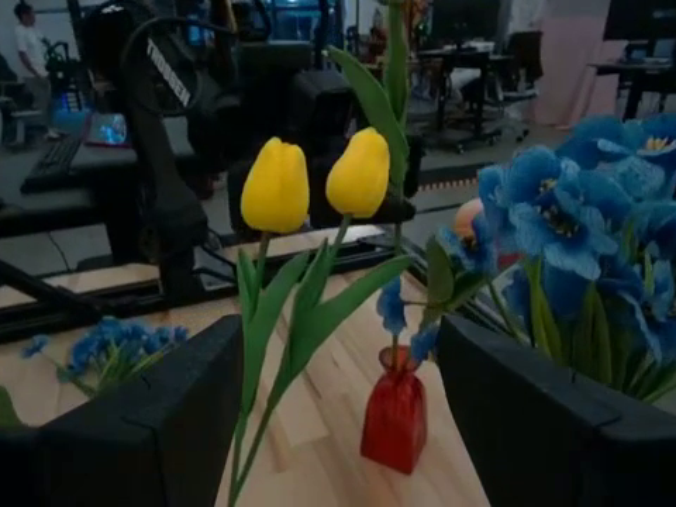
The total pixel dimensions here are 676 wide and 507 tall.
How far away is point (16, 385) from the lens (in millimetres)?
510

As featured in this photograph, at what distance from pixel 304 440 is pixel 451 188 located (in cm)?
329.1

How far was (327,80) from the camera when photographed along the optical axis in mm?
362

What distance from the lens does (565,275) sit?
0.17 metres

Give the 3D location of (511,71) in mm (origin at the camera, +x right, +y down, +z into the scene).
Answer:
(1637, -1731, 4448)

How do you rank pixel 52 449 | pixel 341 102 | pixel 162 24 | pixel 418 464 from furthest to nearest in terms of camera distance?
1. pixel 162 24
2. pixel 418 464
3. pixel 341 102
4. pixel 52 449

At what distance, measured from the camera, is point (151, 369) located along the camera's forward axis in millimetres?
71

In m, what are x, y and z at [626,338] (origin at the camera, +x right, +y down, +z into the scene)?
(0.103, 0.031, 0.172)

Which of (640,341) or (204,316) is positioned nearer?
(640,341)

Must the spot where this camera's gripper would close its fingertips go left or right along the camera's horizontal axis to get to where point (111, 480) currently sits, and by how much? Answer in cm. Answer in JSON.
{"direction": "left", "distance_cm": 2.5}

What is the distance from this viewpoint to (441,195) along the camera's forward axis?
3.39 m

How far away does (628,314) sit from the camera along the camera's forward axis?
161 mm

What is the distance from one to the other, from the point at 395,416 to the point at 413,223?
8.625ft

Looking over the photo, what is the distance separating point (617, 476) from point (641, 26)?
119.98 inches

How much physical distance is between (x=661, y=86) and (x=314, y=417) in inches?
111.11

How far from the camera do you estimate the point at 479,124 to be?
4651 mm

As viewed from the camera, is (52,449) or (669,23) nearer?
(52,449)

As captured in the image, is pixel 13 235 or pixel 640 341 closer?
pixel 640 341

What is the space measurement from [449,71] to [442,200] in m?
1.82

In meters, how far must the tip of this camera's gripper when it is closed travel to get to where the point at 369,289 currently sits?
0.13

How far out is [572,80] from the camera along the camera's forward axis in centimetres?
479.1

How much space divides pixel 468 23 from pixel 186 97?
440.8 centimetres

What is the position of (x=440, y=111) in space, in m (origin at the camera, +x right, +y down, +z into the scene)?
(1.017, -1.428, 4.689)

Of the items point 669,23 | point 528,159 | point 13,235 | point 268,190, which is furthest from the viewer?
point 669,23

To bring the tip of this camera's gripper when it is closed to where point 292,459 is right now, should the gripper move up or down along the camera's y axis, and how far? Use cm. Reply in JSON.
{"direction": "down", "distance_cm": 17.7}

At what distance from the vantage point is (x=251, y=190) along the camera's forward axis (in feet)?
0.72

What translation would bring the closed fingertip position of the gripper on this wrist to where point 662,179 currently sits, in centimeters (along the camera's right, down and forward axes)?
(8.8, -3.9, 2.4)
